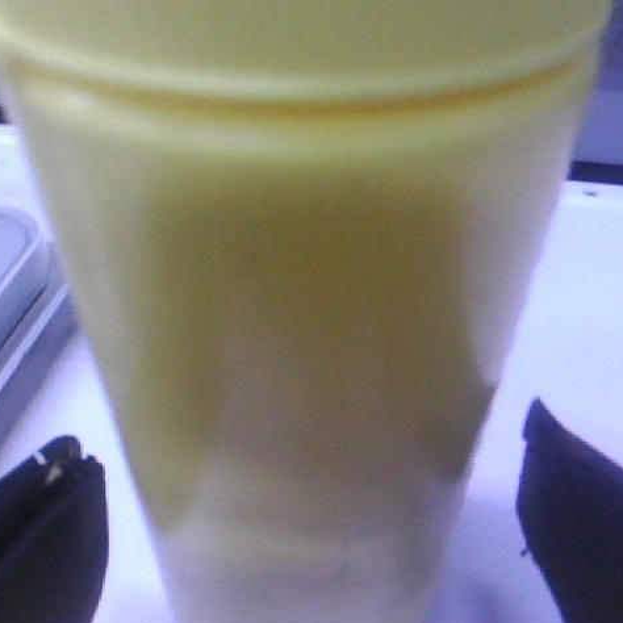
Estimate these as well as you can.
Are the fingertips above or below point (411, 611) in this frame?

Above

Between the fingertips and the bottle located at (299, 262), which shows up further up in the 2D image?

The bottle located at (299, 262)

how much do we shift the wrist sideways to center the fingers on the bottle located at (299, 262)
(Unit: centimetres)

Left: 0.2 centimetres

